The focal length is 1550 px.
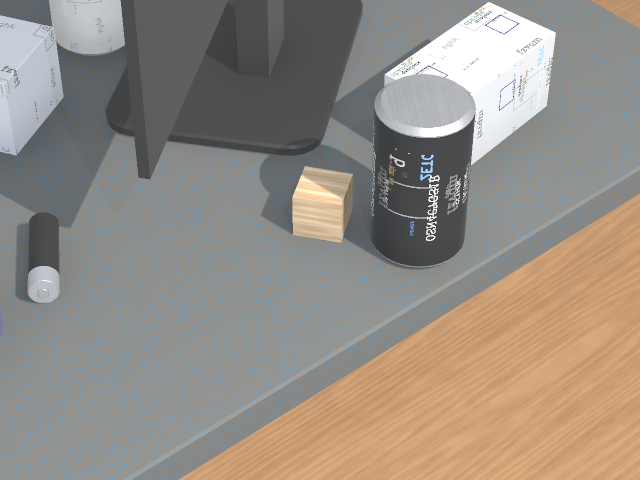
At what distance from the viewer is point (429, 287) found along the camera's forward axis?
105.5 centimetres

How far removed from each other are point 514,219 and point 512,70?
11.2 centimetres

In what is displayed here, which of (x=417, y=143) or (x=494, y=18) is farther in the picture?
(x=494, y=18)

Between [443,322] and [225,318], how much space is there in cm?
116.7

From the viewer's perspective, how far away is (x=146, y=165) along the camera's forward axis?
0.995 meters

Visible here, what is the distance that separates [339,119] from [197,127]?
110 mm

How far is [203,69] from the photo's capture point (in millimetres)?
1224

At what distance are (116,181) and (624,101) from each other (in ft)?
1.309

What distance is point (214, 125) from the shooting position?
1.171 metres

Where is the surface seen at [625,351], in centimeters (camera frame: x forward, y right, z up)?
(213.3, 42.0, -15.3)

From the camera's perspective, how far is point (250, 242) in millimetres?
1088

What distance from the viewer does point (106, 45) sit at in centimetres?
124.3

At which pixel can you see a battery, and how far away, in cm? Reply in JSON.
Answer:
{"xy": [43, 258], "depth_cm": 104.5}

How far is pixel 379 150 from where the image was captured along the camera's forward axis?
1.018m

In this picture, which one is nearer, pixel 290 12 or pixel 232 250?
pixel 232 250

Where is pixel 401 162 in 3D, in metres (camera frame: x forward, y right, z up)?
(1.006, 0.053, 0.050)

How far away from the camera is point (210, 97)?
47.11 inches

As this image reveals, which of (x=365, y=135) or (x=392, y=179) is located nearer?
(x=392, y=179)
